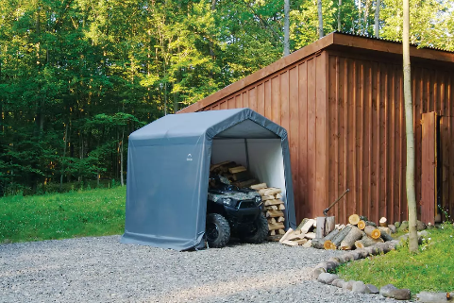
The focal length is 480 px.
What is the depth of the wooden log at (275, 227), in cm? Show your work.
Opposite edges: (268, 227), (284, 225)
Real size ≈ 30.6 cm
Size in the image = √((284 - 268)² + (227 - 225)²) = 16 px
Depth = focal length · real size / size in the image = 480 · 30.6 / 16 = 918.0 cm
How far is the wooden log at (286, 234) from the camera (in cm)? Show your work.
Opposite edges: (279, 242), (292, 228)
Real size ≈ 35.6 cm
Size in the image = √((292 - 279)² + (242 - 228)²) = 19 px
Depth = focal length · real size / size in the image = 480 · 35.6 / 19 = 899.4 cm
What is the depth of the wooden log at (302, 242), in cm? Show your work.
Opposite edges: (297, 242), (309, 239)
Real size ≈ 21.9 cm
Size in the image = √((309 - 297)² + (242 - 239)²) = 12 px
Depth = focal length · real size / size in the image = 480 · 21.9 / 12 = 876.0 cm
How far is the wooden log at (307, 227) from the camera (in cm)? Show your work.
Opposite edges: (313, 219), (301, 233)
Real size ≈ 34.7 cm
Size in the image = √((313 - 301)² + (233 - 219)²) = 18 px
Depth = focal length · real size / size in the image = 480 · 34.7 / 18 = 925.3 cm
